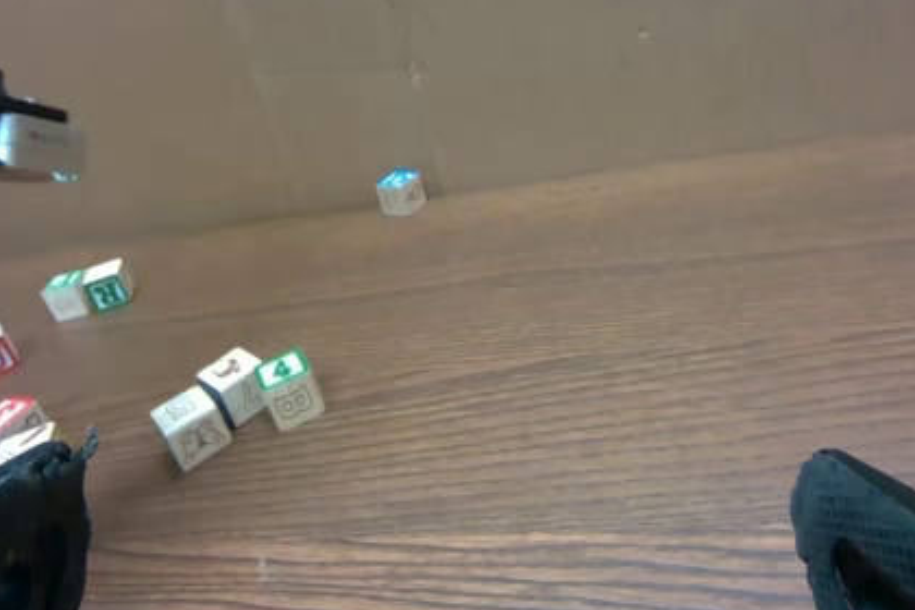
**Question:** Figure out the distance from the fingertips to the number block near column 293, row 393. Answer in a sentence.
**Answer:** The number block near column 293, row 393 sits 32 cm from the gripper's fingertips.

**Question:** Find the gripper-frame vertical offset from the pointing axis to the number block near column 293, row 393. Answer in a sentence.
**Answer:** The up/down offset of the number block near column 293, row 393 from the tool axis, in the tool frame, is 18 cm down.

